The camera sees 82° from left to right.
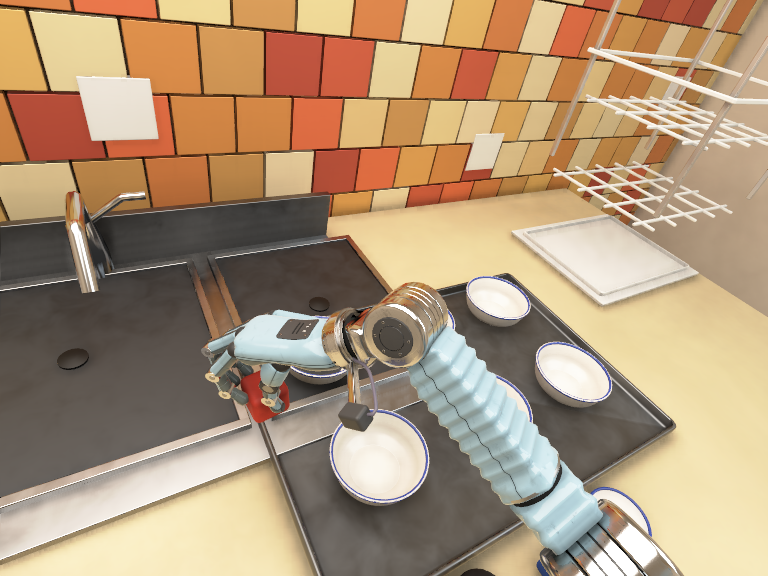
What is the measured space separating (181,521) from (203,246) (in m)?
0.605

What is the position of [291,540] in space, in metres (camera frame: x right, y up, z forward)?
(-0.126, -0.343, 0.596)

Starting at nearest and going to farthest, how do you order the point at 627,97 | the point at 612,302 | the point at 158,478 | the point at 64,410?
the point at 158,478
the point at 64,410
the point at 612,302
the point at 627,97

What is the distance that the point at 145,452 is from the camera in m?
0.629

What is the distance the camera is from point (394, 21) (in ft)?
3.307

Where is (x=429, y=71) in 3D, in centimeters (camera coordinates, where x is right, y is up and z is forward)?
(11.8, 55.9, 113.2)

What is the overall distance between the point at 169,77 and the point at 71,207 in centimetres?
33.8

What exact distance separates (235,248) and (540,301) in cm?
75.2

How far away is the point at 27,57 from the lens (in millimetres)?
744

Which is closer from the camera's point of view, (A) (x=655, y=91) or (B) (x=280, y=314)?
(B) (x=280, y=314)

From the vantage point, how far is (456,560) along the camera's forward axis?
58.6 cm

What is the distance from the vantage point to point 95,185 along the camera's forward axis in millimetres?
918

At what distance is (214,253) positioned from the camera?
1.024 m

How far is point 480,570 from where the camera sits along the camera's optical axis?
23.10 inches

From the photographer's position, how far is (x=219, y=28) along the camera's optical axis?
0.852 m

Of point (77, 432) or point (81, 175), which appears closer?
point (77, 432)

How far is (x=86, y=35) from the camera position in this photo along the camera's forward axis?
2.503 feet

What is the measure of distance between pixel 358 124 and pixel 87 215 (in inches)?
25.42

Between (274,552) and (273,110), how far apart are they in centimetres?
87.1

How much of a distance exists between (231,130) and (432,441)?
784mm

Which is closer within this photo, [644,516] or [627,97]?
[644,516]

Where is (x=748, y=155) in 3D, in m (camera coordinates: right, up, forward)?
(1.454, 0.528, 1.748)

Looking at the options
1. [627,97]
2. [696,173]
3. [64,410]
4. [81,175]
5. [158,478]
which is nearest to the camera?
[158,478]
